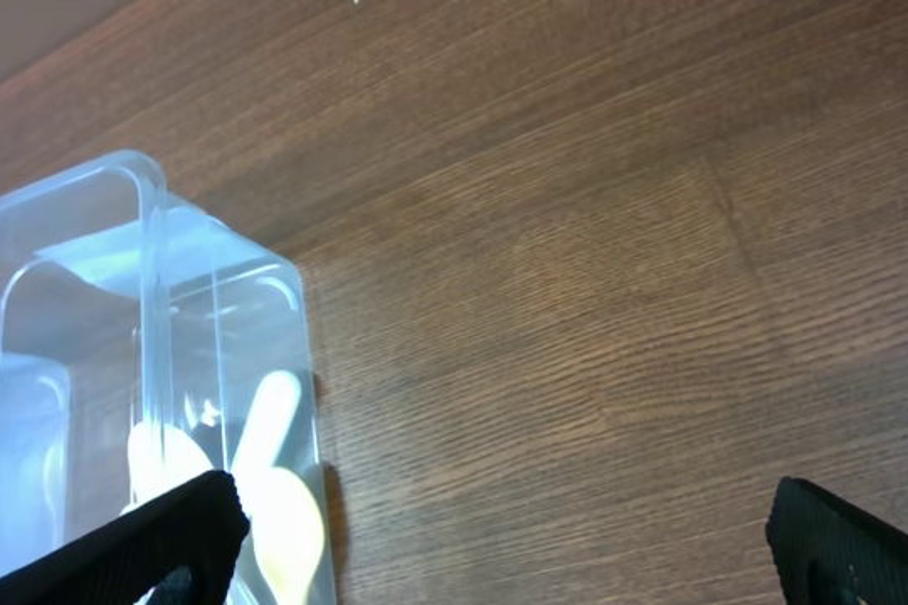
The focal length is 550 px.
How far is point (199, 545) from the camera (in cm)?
8.3
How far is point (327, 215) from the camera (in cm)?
28.6
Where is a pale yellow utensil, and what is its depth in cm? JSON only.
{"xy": [286, 520], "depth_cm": 24.2}
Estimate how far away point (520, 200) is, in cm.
25.6
